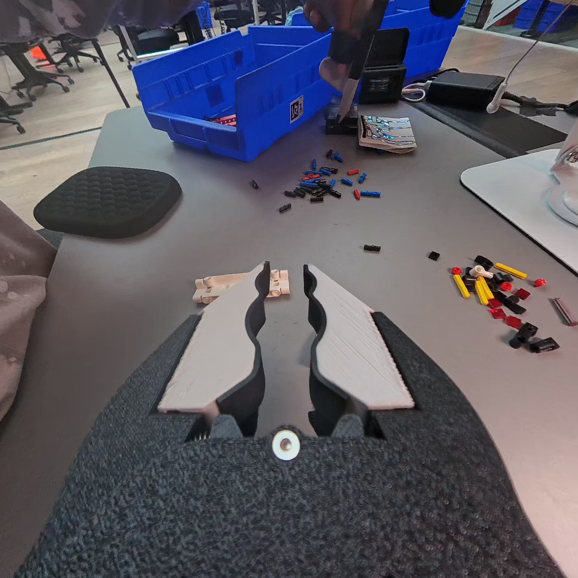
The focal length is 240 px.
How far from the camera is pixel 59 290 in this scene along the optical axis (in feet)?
0.822

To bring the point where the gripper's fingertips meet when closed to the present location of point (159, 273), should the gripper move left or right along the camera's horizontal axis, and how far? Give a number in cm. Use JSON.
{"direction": "left", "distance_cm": 13.6}

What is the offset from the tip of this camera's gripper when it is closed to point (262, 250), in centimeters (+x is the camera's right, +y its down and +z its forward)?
(-2.9, -2.6, 10.8)

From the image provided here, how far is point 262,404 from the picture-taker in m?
0.171

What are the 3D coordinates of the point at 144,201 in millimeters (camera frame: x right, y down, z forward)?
(-182, -110, 305)

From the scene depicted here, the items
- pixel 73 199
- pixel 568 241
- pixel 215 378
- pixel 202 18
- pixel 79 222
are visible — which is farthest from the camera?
pixel 202 18

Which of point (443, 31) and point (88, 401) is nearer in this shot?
point (88, 401)

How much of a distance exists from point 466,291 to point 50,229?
1.570ft

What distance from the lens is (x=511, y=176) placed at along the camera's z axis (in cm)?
29.2

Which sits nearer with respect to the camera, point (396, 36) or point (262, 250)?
point (262, 250)

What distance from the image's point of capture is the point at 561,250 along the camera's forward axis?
22.3 cm

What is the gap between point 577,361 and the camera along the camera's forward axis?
17.0 cm

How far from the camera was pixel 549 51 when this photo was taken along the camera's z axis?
260.9 centimetres

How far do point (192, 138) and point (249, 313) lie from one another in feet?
1.302

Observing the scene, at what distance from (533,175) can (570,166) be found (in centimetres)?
3.7

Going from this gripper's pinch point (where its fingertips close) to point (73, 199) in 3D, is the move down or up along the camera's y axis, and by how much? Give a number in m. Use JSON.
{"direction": "up", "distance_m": 0.104}

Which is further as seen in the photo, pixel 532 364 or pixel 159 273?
pixel 159 273

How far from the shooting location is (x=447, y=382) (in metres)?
0.069

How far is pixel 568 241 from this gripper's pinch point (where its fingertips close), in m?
0.275

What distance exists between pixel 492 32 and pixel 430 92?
4.899m

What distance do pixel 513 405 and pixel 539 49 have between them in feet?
14.941

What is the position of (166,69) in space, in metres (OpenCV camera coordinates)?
(-0.200, -0.356, 0.394)

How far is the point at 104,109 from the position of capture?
105.02 inches

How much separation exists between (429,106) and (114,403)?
597 millimetres

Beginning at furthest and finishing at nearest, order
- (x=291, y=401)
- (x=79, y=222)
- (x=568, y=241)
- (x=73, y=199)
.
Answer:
(x=73, y=199) > (x=79, y=222) > (x=568, y=241) > (x=291, y=401)

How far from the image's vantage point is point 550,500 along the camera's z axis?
0.131 metres

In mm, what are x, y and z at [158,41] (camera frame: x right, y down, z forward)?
(-1281, -2431, 2381)
